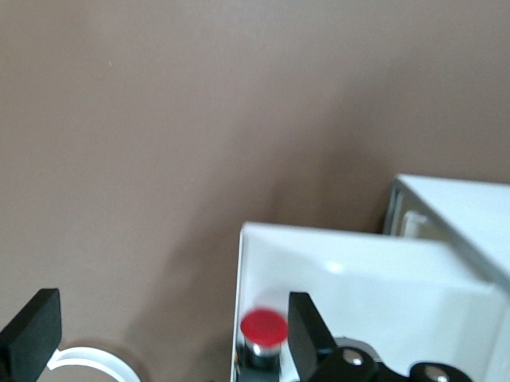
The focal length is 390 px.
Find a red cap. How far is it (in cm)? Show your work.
Position in the image: (264, 328)
Edges: (255, 344), (273, 310)
Size in pixels = √((273 - 255)² + (344 - 310)²) = 38 px
Physical size ≈ 2.9 cm
Distance = focal length · physical size / size in pixels = 390 · 2.9 / 38 = 29.8 cm
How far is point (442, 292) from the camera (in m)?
0.256
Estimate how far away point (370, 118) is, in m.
0.410
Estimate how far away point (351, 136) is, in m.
0.418
